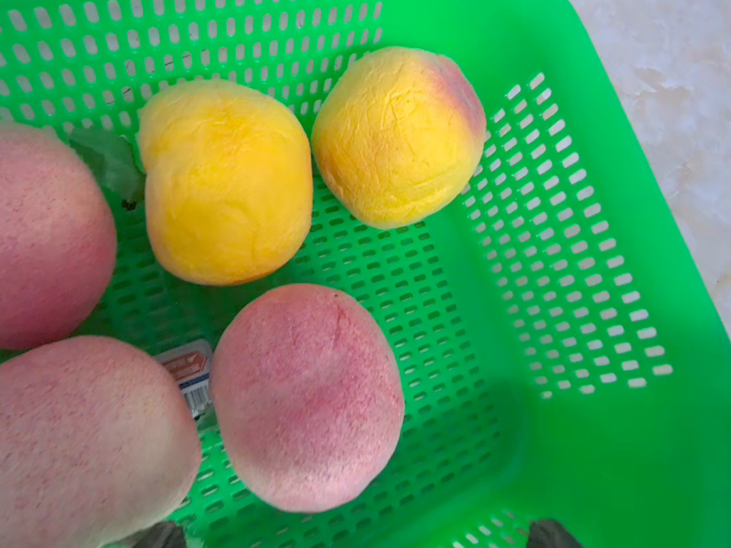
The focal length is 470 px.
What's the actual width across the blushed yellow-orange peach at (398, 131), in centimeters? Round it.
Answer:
7cm
